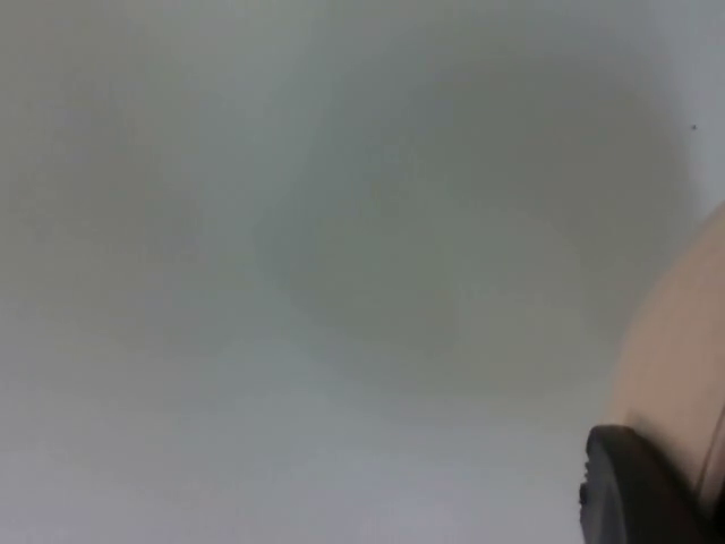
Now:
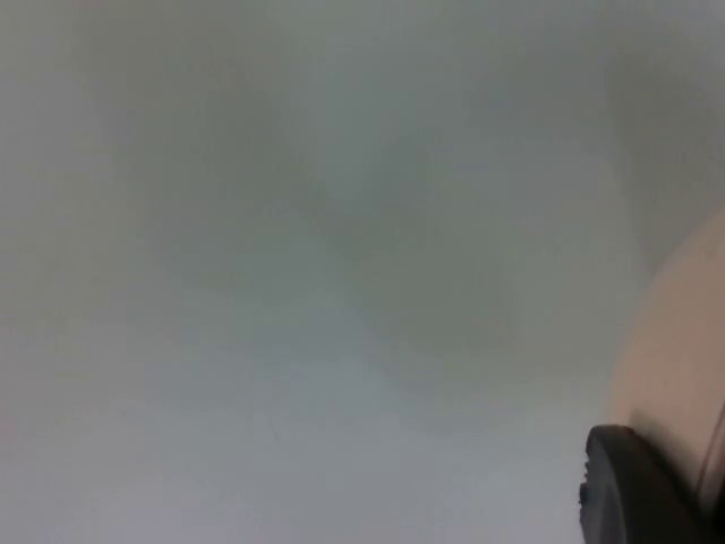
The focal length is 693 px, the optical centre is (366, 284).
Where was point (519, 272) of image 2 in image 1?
[355, 248]
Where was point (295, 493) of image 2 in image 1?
[85, 505]
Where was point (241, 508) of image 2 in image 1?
[16, 525]
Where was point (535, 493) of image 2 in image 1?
[367, 493]
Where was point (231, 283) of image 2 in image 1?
[8, 248]
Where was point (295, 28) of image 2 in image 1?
out of view
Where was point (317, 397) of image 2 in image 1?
[117, 388]
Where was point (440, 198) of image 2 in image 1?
[269, 160]
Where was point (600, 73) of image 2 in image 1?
[443, 37]
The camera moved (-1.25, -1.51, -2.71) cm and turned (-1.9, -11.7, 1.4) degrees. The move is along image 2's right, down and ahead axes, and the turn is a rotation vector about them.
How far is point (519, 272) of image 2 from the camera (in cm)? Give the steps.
In image 1: (355, 248)
Lens distortion: small
With the camera's turn undone = (355, 248) rotated by (1.9, 11.7, -1.4) degrees = (497, 223)
Shift in y = 223 - 272 = -49 px
Pixels from centre = 223 - 284 = -61 px
Depth = (focal length · move down - pixels from centre · move ahead) / shift = (693 · (-1.51) - (-61) · (-2.71)) / (-49) = (-1046.43 - 165.31) / (-49) = -1211.74 / (-49) = 24.7 cm
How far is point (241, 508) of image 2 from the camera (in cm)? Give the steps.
In image 1: (16, 525)
Lens distortion: small
With the camera's turn undone = (16, 525) rotated by (1.9, 11.7, -1.4) degrees = (187, 489)
Shift in x = 187 - 241 = -54 px
Pixels from centre = 187 - 366 = -179 px
Depth = (focal length · move right - pixels from centre · move ahead) / shift = (693 · (-1.25) - (-179) · (-2.71)) / (-54) = (-866.25 - 485.09) / (-54) = -1351.34 / (-54) = 25.0 cm
